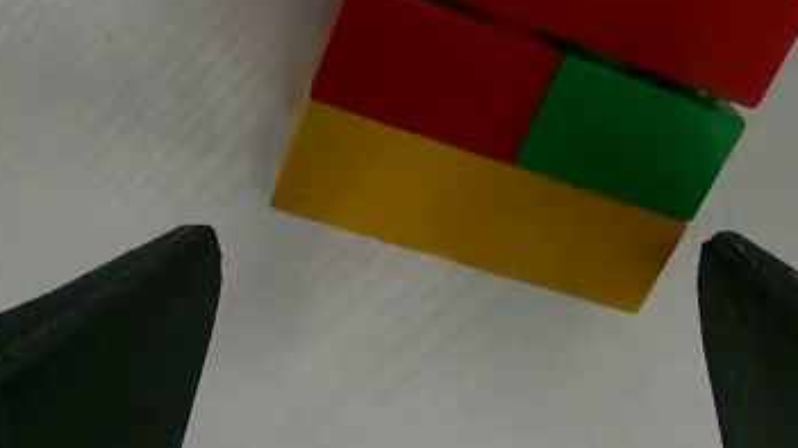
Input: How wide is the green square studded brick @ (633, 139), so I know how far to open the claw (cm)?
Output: 1.9 cm
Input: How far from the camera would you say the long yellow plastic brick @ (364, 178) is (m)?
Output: 0.133 m
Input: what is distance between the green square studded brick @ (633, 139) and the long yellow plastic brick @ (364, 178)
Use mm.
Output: 41 mm
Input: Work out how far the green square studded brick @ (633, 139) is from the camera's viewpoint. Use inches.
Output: 5.3 in
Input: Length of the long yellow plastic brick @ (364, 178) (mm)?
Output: 62 mm
